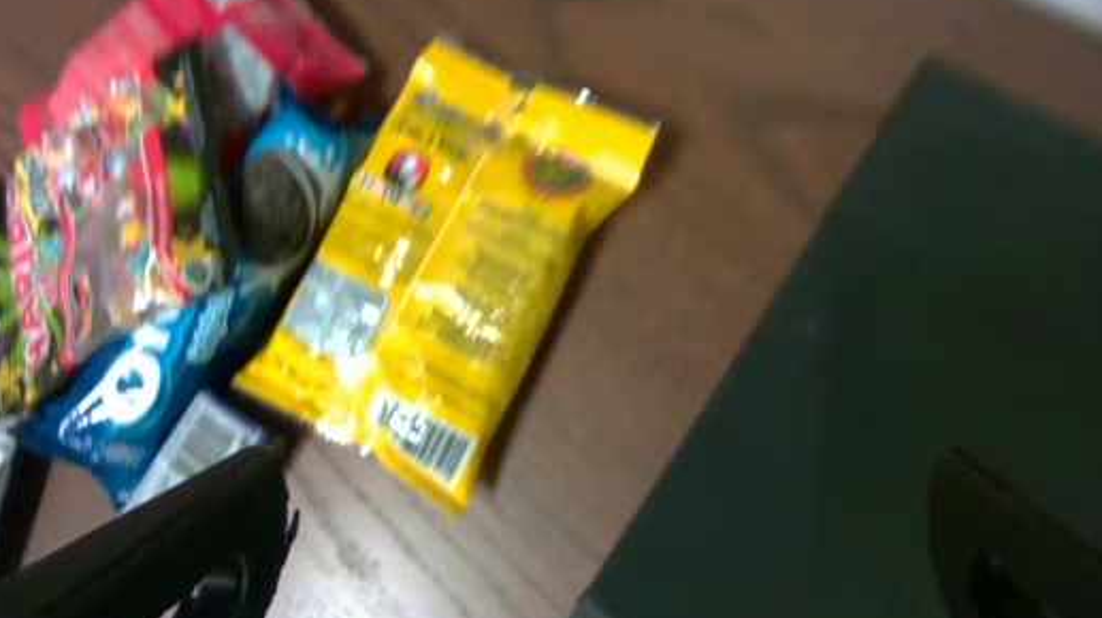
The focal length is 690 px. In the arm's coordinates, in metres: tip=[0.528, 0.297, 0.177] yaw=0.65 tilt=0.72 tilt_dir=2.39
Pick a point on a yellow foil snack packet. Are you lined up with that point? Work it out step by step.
Yellow foil snack packet: pixel (455, 271)
Going straight down, the gripper lands at: (656, 471)
Offset right in the image ~ -0.079 m
Offset up in the image ~ 0.071 m
Image right, in the arm's axes = (cos(yaw), sin(yaw)) = (cos(0.65), sin(0.65)) = (0.796, 0.605)
Image up, in the arm's axes = (-sin(yaw), cos(yaw)) = (-0.605, 0.796)
Move = offset right * image right + offset up * image up = -0.079 * (0.796, 0.605) + 0.071 * (-0.605, 0.796) = (-0.106, 0.009) m
Target = tip + move = (0.528, 0.297) + (-0.106, 0.009) = (0.422, 0.306) m
Length of the move = sqrt((-0.106)**2 + 0.009**2) = 0.106 m
Lined up (within 0.02 m)? 0.106 >= 0.02, so no
